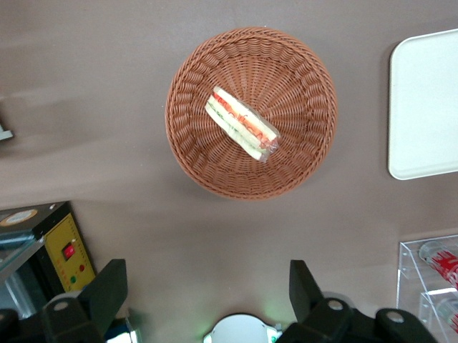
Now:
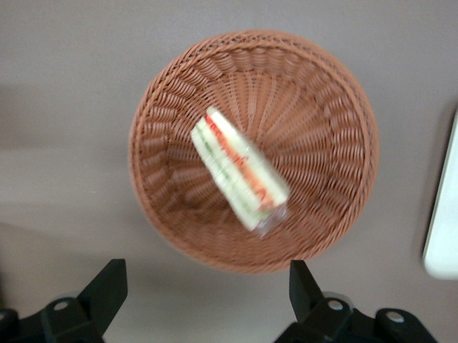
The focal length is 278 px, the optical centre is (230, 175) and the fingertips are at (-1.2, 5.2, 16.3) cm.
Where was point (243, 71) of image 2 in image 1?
[233, 57]
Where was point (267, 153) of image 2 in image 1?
[260, 111]
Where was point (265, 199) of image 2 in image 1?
[262, 138]
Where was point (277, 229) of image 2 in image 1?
[278, 165]
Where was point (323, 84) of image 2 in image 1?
[290, 56]
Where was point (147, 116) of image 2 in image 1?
[175, 101]
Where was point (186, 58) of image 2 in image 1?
[194, 57]
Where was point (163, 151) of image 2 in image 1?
[188, 125]
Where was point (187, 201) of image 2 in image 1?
[210, 158]
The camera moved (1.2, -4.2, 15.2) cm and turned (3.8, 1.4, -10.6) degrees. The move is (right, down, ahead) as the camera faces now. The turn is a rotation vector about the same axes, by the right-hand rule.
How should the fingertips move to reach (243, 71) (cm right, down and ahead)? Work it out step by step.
Same point in image 1: (233, 57)
Lens distortion: small
With the camera's turn undone = (233, 57) rotated by (-3.8, -1.4, 10.6) degrees = (246, 80)
Parallax in y = 80 − 71 = 9 px, too small to triangulate
Estimated depth ≈ 33.7 cm
Right of the camera = (x − centre x) × depth ÷ focal length = (243 − 230) × 33.7 ÷ 278 = 1.6 cm
Down from the camera = (y − centre y) × depth ÷ focal length = (71 − 175) × 33.7 ÷ 278 = -12.6 cm
Offset = (right, down, depth) − fingertips = (1.6, -12.6, 33.7) − (-1.2, 5.2, 16.3) = (2.8, -17.8, 17.4) cm
Between the fingers? no
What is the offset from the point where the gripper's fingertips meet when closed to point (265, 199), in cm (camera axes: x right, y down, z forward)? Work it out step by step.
Same point in image 1: (262, 138)
Lens distortion: small
With the camera's turn undone = (262, 138) rotated by (-3.8, -1.4, 10.6) degrees = (260, 162)
Parallax in y = 162 − 199 = -37 px
Pixels from centre = 162 − 175 = -13 px
Depth = (focal length × move down − pixels from centre × move ahead) ÷ parallax = (278 × (-4.2) − (-13) × 15.2) ÷ (-37) = (-1167.6 − (-197.6)) ÷ (-37) = -970 ÷ (-37) = 26.2 cm
Right of the camera = (x − centre x) × depth ÷ focal length = (265 − 230) × 26.2 ÷ 278 = 3.3 cm
Down from the camera = (y − centre y) × depth ÷ focal length = (199 − 175) × 26.2 ÷ 278 = 2.3 cm
Offset = (right, down, depth) − fingertips = (3.3, 2.3, 26.2) − (-1.2, 5.2, 16.3) = (4.5, -2.9, 9.9) cm
Between the fingers? no
